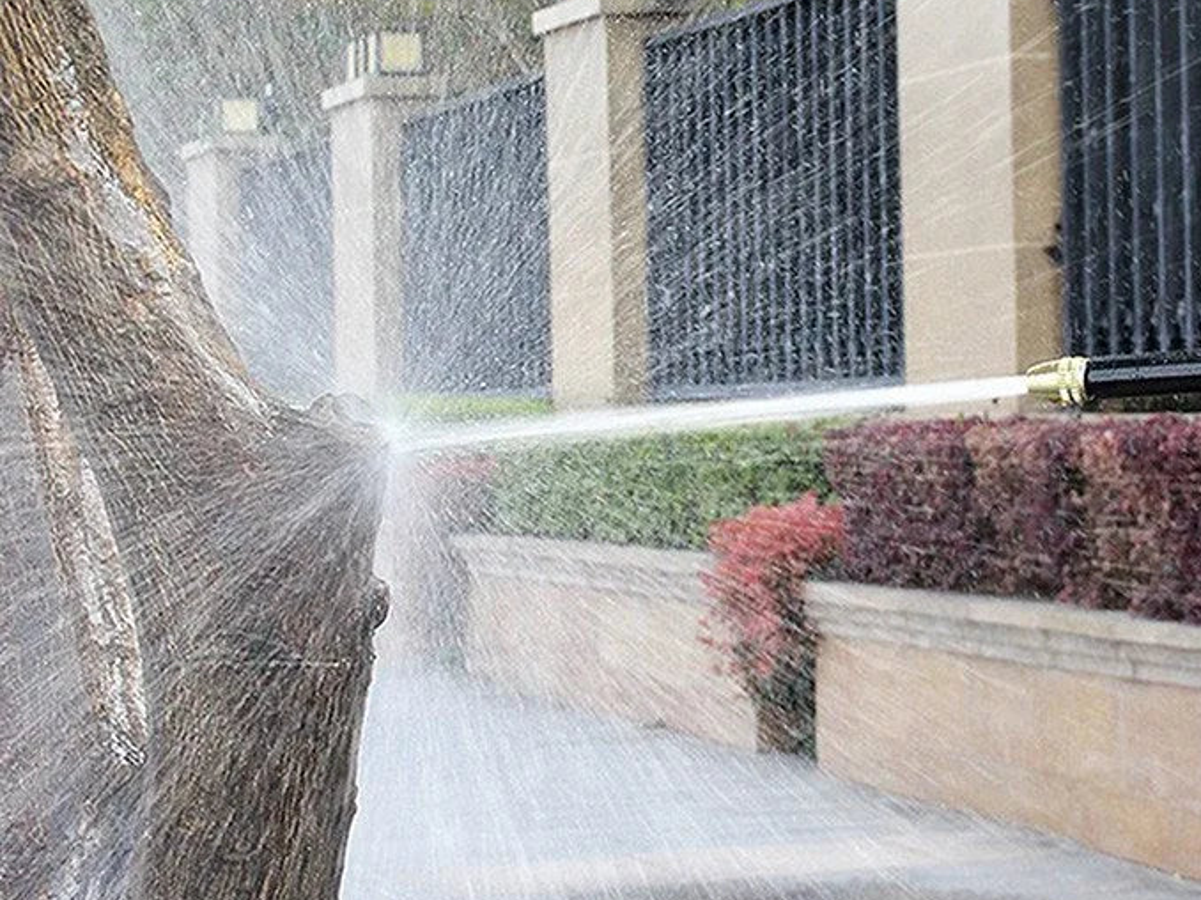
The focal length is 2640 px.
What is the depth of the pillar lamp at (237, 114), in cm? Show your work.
Endpoints: (218, 116), (261, 116)
True span ~ 29.7 cm
Span in pixels = 261 - 218 = 43 px
Distance = focal length * true span / span in pixels = 2640 * 29.7 / 43 = 1823.4 cm
